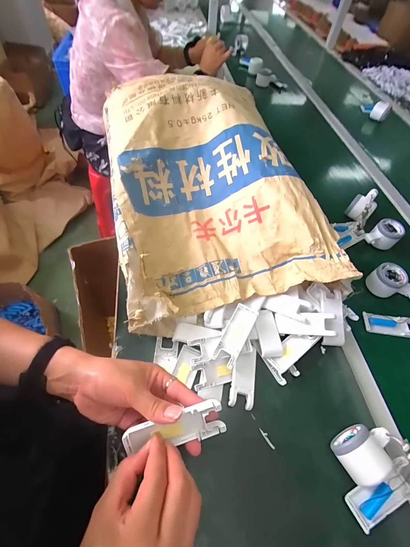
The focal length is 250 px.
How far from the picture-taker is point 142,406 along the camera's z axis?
26.4cm

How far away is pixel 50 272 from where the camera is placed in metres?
1.625

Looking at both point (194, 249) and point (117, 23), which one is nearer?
point (194, 249)

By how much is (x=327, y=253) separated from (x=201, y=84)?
19.52 inches

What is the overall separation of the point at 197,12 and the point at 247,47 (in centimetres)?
111.1

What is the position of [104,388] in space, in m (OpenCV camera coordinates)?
(-0.108, 0.124, 0.272)

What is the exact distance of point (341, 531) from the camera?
336 millimetres

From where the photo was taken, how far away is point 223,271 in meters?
0.497

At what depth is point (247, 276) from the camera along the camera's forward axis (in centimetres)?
50.8

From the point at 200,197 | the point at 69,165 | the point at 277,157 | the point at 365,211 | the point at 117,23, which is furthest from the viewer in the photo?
the point at 69,165

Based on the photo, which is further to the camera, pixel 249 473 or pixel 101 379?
pixel 249 473

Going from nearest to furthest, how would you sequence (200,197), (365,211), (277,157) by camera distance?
1. (277,157)
2. (200,197)
3. (365,211)

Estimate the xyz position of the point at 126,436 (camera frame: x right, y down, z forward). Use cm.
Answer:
(-7.9, 16.4, 25.5)

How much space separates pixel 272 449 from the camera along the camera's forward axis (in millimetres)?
378

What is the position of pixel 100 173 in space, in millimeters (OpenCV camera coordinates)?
(-493, -472, 1204)

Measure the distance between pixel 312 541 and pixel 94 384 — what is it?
351 millimetres

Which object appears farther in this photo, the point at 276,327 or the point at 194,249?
the point at 194,249

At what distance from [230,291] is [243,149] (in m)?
0.294

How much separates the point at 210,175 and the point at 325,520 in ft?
2.000

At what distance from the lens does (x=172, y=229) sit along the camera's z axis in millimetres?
531

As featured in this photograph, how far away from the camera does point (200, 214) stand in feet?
1.827

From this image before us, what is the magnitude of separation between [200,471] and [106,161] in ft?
3.840

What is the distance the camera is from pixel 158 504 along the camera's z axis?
0.205 metres
